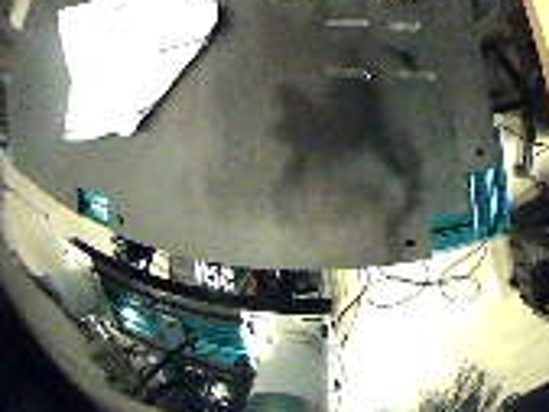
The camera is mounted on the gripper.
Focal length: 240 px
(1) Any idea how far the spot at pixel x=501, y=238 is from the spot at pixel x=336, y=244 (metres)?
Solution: 1.184
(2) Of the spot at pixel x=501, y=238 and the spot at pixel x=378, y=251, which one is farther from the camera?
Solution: spot at pixel x=501, y=238
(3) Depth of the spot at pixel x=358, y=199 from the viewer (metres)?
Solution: 0.257
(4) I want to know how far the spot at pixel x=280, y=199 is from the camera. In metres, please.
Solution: 0.280
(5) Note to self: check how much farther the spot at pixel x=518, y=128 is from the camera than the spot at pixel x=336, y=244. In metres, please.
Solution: 0.448
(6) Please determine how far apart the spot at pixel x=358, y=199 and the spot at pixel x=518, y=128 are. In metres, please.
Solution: 1.129
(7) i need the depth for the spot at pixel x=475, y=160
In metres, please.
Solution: 0.212
